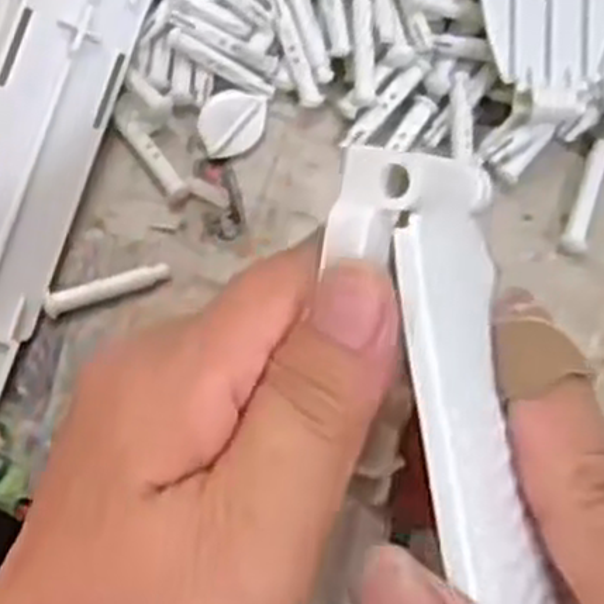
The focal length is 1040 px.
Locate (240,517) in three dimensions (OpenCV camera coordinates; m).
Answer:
(-0.010, 0.035, 0.174)

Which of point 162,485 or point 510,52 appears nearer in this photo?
point 162,485

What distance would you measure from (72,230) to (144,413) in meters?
0.157

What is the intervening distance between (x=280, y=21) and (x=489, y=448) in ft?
0.597

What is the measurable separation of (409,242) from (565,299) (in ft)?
0.487

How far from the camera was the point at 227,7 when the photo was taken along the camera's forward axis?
0.340 metres

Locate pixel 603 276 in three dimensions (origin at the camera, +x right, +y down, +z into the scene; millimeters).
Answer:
(92, -8, 329)

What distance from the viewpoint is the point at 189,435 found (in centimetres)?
18.0

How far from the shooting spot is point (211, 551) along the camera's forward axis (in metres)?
0.172

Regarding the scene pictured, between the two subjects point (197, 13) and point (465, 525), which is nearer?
point (465, 525)

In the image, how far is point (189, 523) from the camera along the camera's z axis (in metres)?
0.173

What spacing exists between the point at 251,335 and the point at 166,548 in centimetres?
4.0

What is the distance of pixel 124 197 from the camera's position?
0.333m

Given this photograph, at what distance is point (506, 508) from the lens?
7.71 inches

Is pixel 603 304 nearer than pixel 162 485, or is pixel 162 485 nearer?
pixel 162 485

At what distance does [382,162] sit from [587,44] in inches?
5.86

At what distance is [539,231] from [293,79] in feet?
0.299

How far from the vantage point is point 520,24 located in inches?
12.51

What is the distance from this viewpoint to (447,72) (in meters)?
0.334

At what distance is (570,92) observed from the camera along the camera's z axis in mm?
316

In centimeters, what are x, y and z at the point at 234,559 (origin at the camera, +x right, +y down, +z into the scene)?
(-1.1, 4.1, 17.3)
